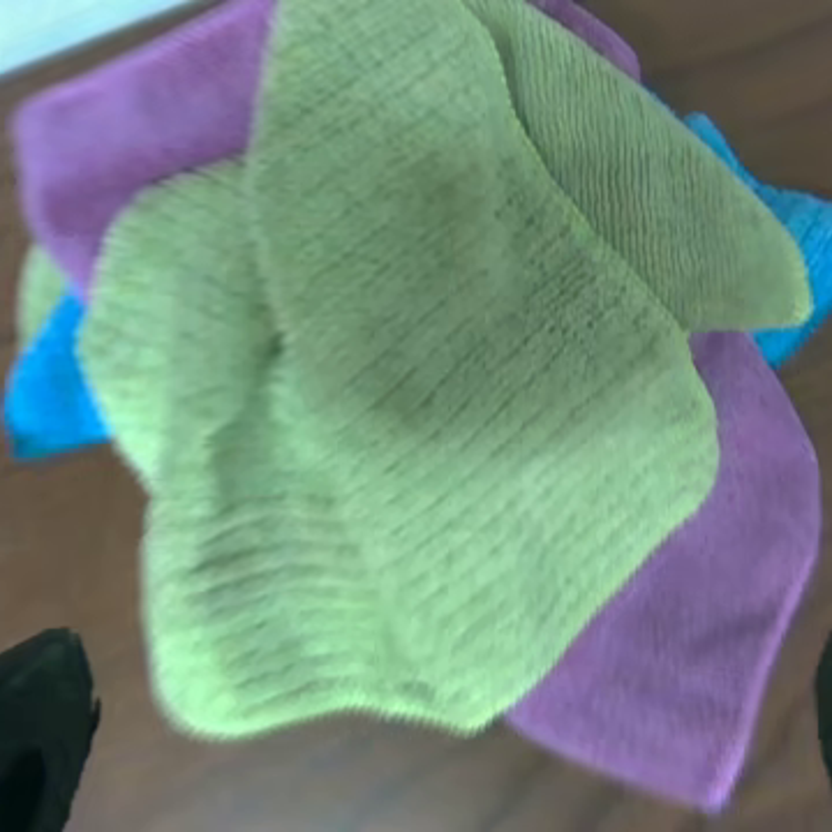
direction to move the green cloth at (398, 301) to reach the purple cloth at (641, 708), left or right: right
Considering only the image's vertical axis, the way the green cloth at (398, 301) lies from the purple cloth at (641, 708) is up.
